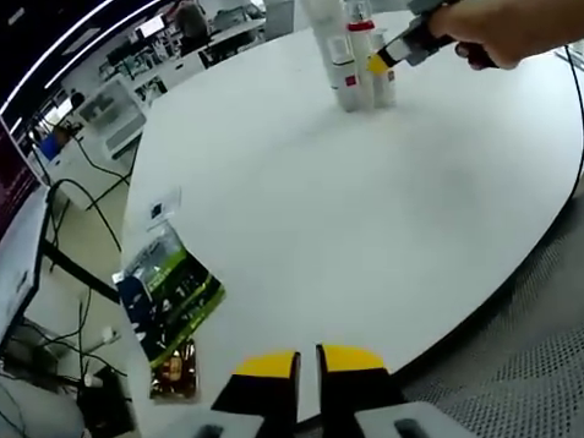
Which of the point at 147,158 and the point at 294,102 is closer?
the point at 294,102

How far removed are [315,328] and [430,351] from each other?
92 millimetres

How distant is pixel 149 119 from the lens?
738 millimetres

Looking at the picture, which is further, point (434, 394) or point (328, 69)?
point (328, 69)

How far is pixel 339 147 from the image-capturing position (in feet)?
1.043

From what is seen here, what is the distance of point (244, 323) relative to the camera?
210mm

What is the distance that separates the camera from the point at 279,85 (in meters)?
0.522

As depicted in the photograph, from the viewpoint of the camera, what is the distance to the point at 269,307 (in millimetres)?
213

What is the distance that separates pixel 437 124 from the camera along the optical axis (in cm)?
29.6

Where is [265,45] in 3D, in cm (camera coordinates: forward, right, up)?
(90.7, -12.5, 72.8)

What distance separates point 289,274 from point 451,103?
1.162ft

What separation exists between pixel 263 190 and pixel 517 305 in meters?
0.293

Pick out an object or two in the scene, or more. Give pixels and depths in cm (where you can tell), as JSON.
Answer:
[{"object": "green packet", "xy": [168, 289], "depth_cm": 25.6}, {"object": "round white table", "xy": [366, 215], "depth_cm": 24.1}, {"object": "mesh chair", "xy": [550, 362]}]

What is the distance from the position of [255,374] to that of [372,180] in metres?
0.233

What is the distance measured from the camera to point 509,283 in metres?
0.155

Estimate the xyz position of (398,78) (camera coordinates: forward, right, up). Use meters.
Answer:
(0.409, 0.197, 0.269)

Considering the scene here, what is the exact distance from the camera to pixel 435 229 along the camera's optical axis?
0.209 meters
